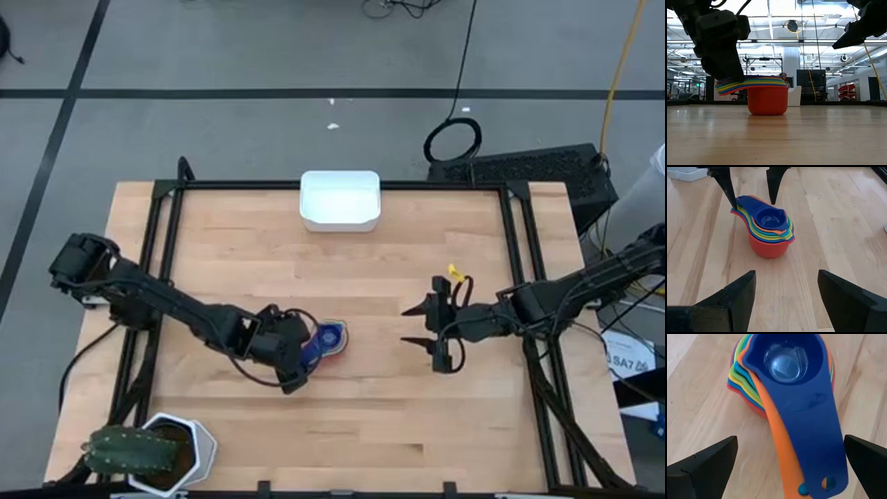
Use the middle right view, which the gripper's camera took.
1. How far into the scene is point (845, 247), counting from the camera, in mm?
Close to 324 mm.
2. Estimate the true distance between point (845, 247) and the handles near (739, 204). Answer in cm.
It comes to 23.7 cm.
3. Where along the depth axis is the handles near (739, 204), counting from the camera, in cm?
Around 27.6 cm.
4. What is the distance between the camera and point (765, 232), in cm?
I'd estimate 24.1 cm.
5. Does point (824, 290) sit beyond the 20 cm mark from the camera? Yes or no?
no
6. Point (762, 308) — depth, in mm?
231 mm.
